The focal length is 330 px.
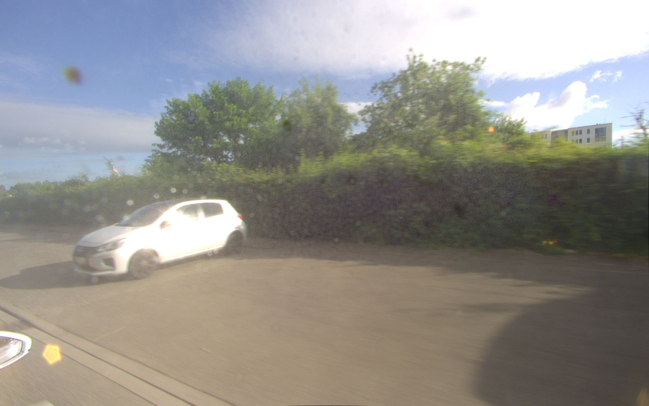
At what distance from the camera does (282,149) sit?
1670cm

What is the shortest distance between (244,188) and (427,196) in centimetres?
614

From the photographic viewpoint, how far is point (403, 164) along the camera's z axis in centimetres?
910

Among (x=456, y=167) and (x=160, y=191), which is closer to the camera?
(x=456, y=167)

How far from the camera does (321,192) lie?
985 cm

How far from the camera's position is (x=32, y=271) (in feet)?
25.0

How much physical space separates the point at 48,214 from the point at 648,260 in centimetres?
2985

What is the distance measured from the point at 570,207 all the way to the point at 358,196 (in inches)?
187

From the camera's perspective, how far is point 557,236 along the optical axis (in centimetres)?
711

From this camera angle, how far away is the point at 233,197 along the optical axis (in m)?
11.9

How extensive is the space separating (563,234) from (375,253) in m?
3.94

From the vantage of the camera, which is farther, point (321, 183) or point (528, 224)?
point (321, 183)

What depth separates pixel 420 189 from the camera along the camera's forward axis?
28.1 ft

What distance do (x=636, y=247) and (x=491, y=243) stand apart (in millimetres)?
2506

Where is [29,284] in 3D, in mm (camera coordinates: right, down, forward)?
(-5853, 1423, 6573)

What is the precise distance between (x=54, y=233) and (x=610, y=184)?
21.8 metres

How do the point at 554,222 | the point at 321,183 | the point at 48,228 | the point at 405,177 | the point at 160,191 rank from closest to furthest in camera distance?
1. the point at 554,222
2. the point at 405,177
3. the point at 321,183
4. the point at 160,191
5. the point at 48,228

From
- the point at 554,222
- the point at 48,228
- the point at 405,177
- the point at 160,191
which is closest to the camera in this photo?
the point at 554,222

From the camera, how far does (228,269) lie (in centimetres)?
686

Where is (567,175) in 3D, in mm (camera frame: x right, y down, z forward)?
(5167, -690, 7082)

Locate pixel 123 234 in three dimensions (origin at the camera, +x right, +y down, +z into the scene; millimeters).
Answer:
(-3972, 483, 6533)

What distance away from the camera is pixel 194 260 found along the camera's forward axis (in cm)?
823
